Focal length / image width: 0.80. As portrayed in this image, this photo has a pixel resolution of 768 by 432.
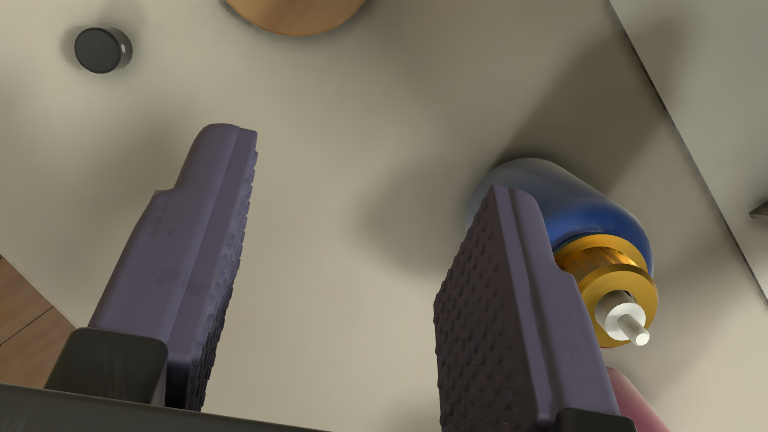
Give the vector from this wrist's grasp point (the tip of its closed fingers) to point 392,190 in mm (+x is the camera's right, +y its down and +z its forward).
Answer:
(10, -13, 129)

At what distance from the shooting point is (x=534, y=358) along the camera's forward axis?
91mm

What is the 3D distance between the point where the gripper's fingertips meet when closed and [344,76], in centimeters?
12.7

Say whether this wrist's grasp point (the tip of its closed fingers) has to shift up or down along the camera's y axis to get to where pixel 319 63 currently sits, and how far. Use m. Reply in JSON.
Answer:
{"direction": "up", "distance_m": 0.062}

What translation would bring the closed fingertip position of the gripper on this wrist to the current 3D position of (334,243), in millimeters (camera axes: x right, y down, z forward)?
(-15, 10, 134)

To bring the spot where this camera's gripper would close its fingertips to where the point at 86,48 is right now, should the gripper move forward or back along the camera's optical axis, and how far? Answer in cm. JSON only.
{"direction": "forward", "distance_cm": 8.7}

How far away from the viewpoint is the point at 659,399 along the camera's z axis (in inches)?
12.04

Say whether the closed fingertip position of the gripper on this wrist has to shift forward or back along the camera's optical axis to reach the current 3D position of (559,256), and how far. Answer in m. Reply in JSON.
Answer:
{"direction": "forward", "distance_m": 0.062}

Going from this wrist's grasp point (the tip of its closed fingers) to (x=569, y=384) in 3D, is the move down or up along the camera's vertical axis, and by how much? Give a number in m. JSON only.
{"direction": "down", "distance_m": 0.022}

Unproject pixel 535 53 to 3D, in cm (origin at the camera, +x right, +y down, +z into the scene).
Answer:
(6.1, -6.5, 24.8)

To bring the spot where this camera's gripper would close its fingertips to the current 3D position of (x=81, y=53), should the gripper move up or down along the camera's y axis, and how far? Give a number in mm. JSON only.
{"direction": "up", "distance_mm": 60}

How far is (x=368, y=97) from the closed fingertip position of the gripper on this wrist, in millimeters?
126

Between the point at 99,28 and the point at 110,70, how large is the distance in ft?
0.048

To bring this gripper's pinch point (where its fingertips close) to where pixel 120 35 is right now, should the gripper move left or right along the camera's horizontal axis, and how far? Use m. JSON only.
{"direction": "left", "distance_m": 0.090}

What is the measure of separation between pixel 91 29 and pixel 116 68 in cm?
1.5

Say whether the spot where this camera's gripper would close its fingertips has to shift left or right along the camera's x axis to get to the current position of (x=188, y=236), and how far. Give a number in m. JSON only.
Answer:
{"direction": "left", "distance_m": 0.022}

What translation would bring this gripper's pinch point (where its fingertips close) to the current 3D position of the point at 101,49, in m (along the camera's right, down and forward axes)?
(-0.094, -0.061, 0.088)

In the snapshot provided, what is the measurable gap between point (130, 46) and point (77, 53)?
0.020 m

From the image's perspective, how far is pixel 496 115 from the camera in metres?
0.254

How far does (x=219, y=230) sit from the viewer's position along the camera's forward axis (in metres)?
0.094
